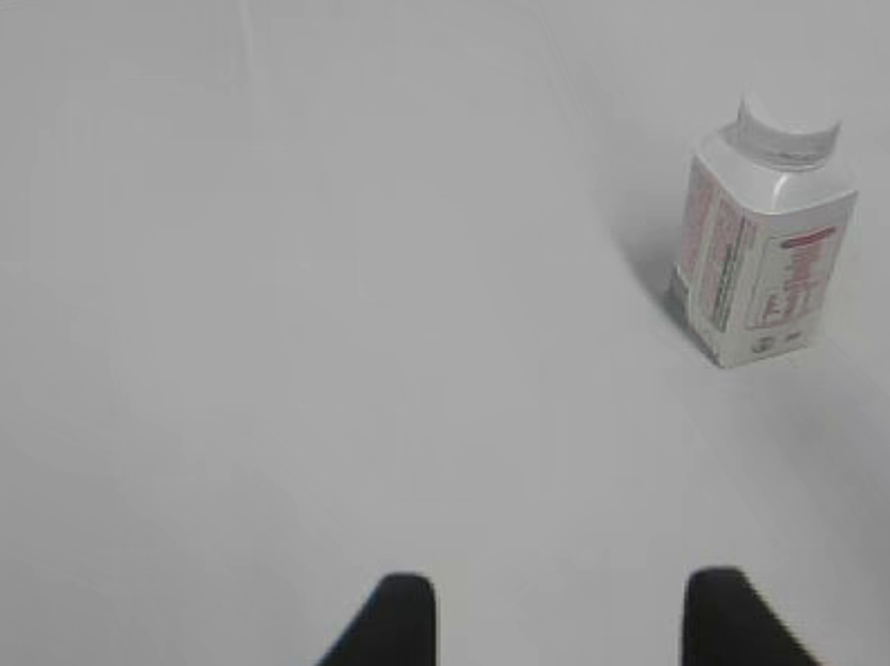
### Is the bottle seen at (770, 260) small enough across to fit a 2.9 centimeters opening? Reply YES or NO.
NO

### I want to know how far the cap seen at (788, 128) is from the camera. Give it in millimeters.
383 millimeters

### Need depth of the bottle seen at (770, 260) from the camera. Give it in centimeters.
40.9 centimeters

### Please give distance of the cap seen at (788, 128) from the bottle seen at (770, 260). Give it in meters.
0.051 meters

